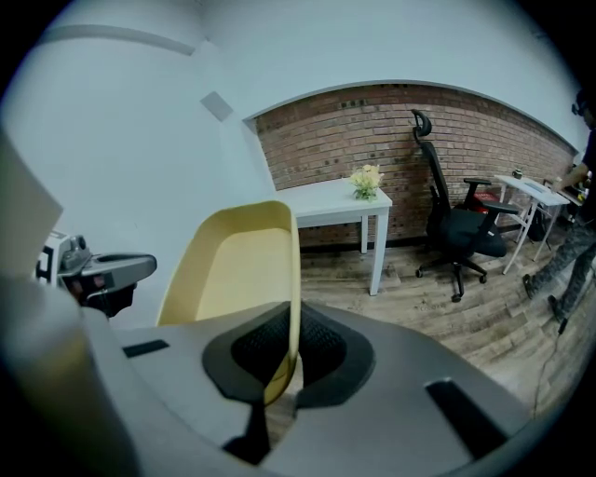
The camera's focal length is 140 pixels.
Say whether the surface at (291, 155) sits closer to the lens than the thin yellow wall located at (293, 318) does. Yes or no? no
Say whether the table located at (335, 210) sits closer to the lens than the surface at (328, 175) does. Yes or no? yes
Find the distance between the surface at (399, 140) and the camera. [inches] Close to 31.9 inches.
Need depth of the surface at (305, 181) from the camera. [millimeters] It's about 1183 millimeters away.
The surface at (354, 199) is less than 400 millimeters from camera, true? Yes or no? no
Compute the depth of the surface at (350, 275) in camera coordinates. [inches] Close to 46.8 inches.
